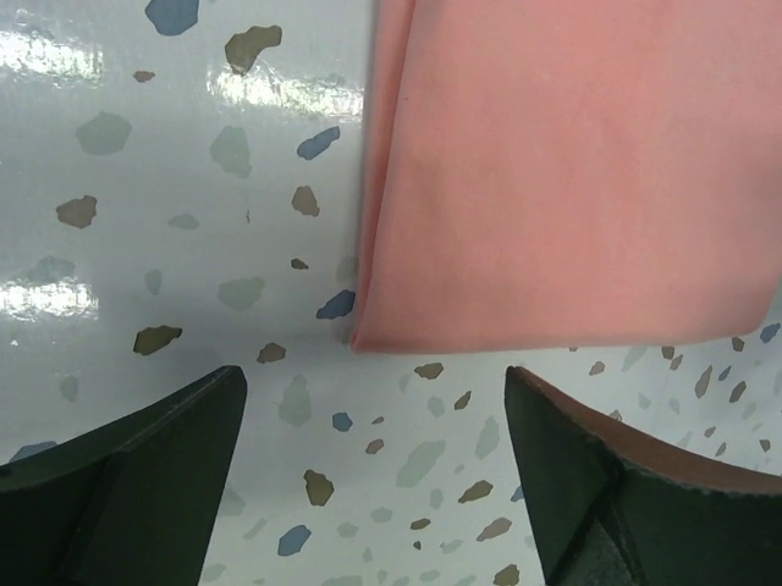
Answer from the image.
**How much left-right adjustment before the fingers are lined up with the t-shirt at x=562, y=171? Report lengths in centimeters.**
right 7.6 cm

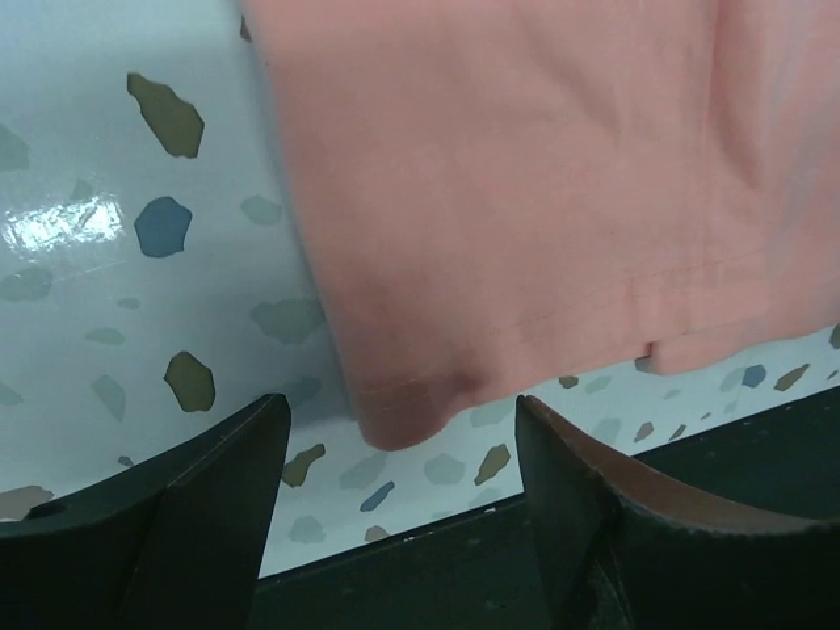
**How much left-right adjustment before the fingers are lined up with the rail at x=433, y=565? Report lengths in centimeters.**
right 1.0 cm

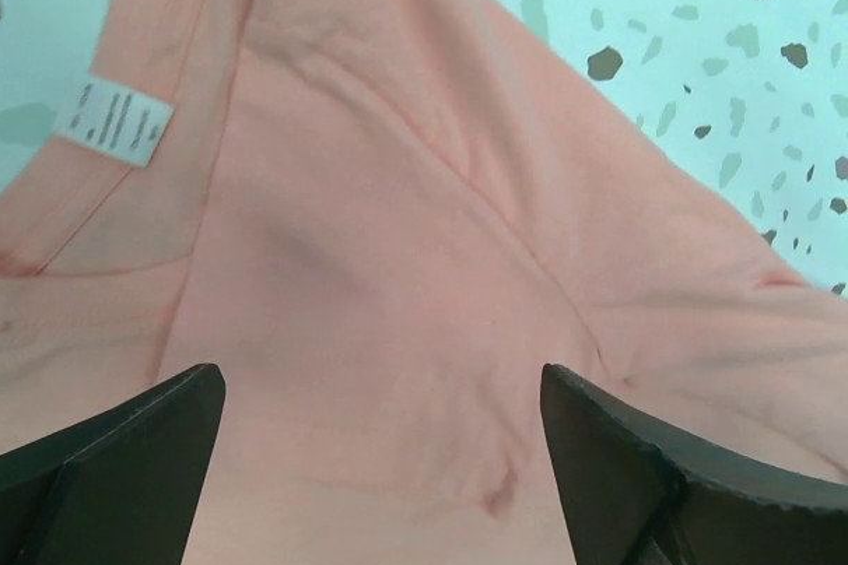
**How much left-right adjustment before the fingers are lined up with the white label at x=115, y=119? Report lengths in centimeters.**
left 9.8 cm

